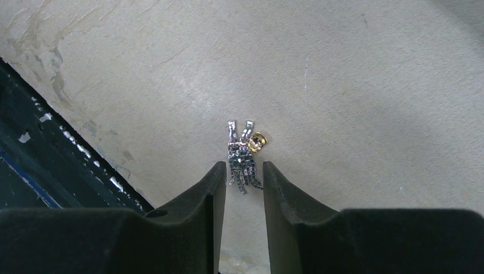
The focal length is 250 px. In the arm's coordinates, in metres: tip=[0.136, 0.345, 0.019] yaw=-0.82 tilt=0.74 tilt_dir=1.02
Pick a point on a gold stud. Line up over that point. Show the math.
Gold stud: pixel (257, 141)
Where the gripper would land: (247, 162)
Offset right in the image ≈ 0.007 m
Offset up in the image ≈ 0.014 m
Image right, in the arm's axes = (cos(yaw), sin(yaw)) = (cos(-0.82), sin(-0.82)) = (0.682, -0.731)
Image up, in the arm's axes = (-sin(yaw), cos(yaw)) = (0.731, 0.682)
Move = offset right × image right + offset up × image up = 0.007 × (0.682, -0.731) + 0.014 × (0.731, 0.682) = (0.015, 0.004) m
Goal = tip + move = (0.136, 0.345) + (0.015, 0.004) = (0.151, 0.349) m
Length of the move = √(0.015² + 0.004²) = 0.016 m
Already lined up (within 0.02 m)? 0.016 < 0.02, so yes
